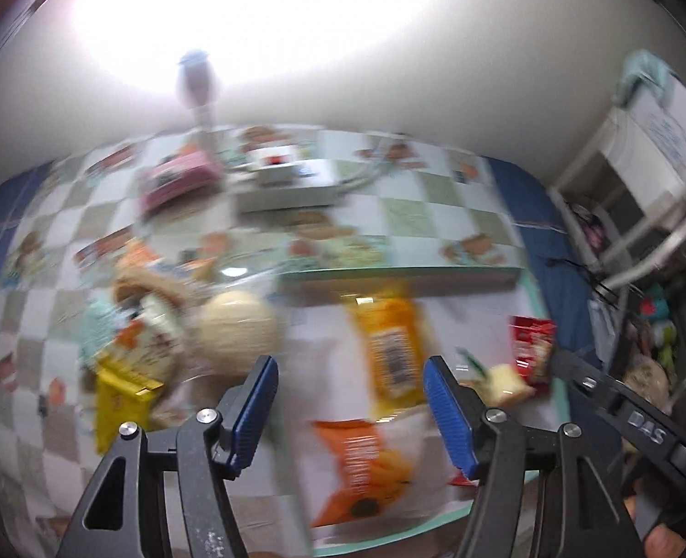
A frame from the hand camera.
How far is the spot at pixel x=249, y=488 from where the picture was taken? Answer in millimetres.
168 millimetres
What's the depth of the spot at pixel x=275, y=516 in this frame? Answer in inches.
6.3 inches
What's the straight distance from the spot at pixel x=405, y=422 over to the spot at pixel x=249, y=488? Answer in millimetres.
136 millimetres
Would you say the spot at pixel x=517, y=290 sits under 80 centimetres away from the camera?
yes
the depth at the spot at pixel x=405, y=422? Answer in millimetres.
182 millimetres
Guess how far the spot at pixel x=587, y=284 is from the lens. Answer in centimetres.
36.3 centimetres
